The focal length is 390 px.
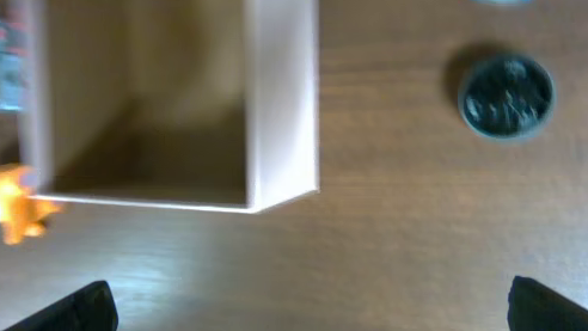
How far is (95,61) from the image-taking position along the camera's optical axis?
12.94 inches

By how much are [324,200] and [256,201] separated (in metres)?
0.104

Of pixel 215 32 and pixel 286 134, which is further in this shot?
pixel 215 32

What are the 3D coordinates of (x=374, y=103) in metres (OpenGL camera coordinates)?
(0.060, 0.046, -0.287)

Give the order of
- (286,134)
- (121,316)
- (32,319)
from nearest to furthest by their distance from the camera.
(32,319) < (286,134) < (121,316)

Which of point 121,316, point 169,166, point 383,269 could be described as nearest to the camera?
point 383,269

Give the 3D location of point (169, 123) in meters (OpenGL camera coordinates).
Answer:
(-0.114, 0.038, -0.357)

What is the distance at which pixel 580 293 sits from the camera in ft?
0.805

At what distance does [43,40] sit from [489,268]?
363mm

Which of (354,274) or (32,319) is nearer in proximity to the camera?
(32,319)

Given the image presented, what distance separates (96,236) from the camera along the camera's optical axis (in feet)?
1.339

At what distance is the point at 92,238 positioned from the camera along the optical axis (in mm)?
411

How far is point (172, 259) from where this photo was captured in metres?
0.371

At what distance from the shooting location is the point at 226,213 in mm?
344

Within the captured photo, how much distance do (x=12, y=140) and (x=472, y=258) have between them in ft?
1.620

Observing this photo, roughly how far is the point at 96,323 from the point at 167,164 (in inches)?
11.07

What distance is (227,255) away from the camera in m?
0.347

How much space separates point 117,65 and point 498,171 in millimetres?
326

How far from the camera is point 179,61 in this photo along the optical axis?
13.71 inches

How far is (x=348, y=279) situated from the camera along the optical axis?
0.305 m

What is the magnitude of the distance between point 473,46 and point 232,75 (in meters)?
0.188

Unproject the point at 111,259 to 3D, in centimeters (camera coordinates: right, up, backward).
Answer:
(-18.7, -9.7, -40.2)

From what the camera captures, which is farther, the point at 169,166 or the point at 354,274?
the point at 169,166
